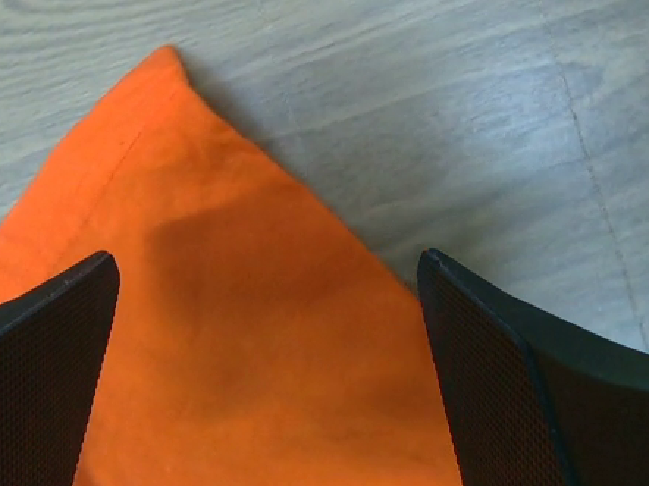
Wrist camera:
- Is the orange cloth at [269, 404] positioned less than 9.5 centimetres from the arm's fingertips?
[1] Yes
[2] No
- [1] Yes
